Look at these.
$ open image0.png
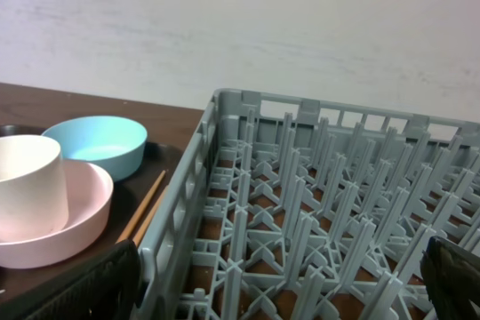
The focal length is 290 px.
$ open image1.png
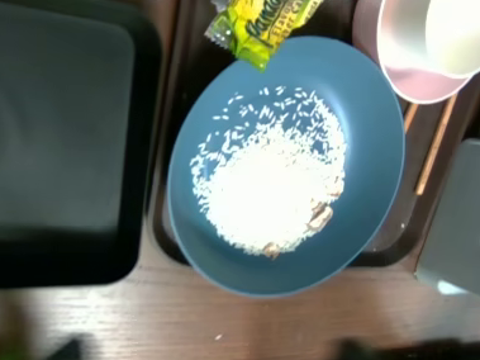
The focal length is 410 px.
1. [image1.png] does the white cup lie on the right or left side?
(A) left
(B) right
(B)
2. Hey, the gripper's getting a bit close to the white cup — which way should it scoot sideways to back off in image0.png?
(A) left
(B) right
(B)
